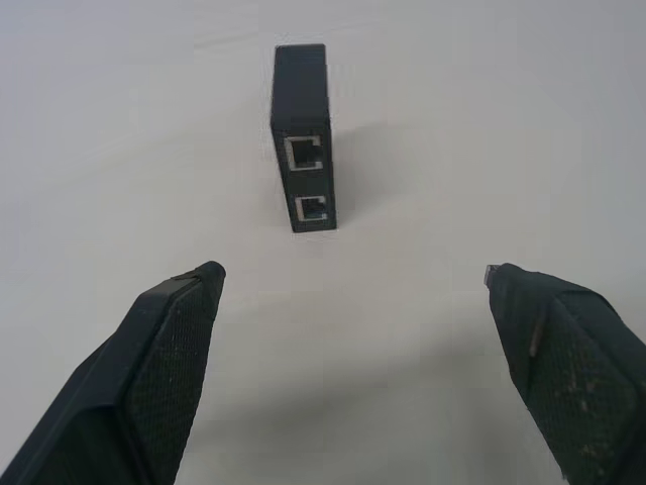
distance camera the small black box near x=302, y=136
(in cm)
12.3 centimeters.
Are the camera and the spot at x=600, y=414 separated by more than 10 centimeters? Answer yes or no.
No.
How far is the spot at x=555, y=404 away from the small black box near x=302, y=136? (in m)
0.094 meters.
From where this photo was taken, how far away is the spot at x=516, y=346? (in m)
0.084 meters.
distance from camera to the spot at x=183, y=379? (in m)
0.074 meters.
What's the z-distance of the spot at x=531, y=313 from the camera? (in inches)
3.1 inches.
